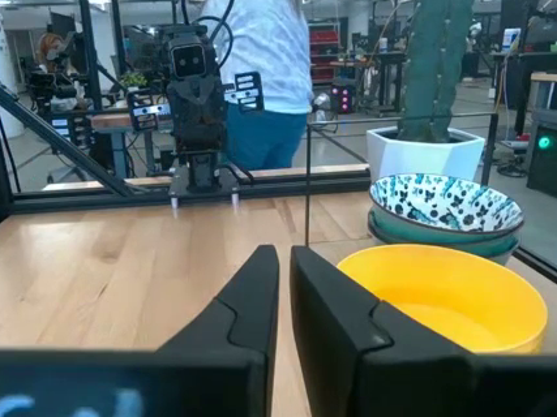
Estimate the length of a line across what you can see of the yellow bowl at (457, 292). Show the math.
Real size ≈ 12.2 cm
Endpoints: (374, 247), (541, 338)
Apparent size = √((541 − 374)² + (338 − 247)²) = 190 px
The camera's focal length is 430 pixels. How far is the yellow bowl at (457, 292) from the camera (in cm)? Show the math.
Distance from the camera = focal length × real size ÷ apparent size = 430 × 12.2 ÷ 190 = 27.6 cm
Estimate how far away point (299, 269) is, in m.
0.095
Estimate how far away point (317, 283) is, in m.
0.085
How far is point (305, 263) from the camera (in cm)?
9.5
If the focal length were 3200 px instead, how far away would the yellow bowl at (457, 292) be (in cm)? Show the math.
Distance from the camera = focal length × real size ÷ apparent size = 3200 × 12.2 ÷ 190 = 205.5 cm
